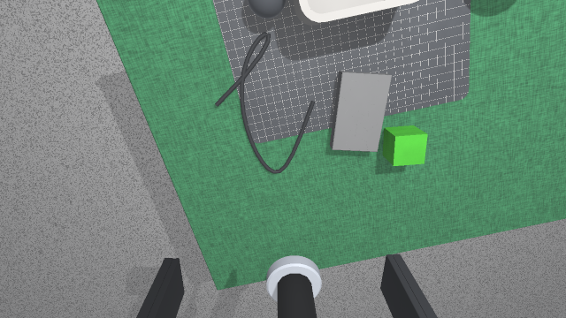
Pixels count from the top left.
Estimate the distance that separates the spot at pixel (260, 141) and the box near (359, 110).
13.7 centimetres
How far does the camera sit from the block near (404, 145)?
37.4 centimetres
So how far away from us is the box near (359, 110) in this picture?
37.5 centimetres
which one closer to camera, the spot at pixel (501, 192) or the spot at pixel (520, 297)?
the spot at pixel (501, 192)
How far does the spot at pixel (52, 142) lie from the point of view of this shot?
129.6 centimetres
What distance is the spot at pixel (355, 302) from the camera at?
170.7 centimetres
Pick the farther one: the spot at pixel (444, 34) or the spot at pixel (26, 49).
the spot at pixel (26, 49)
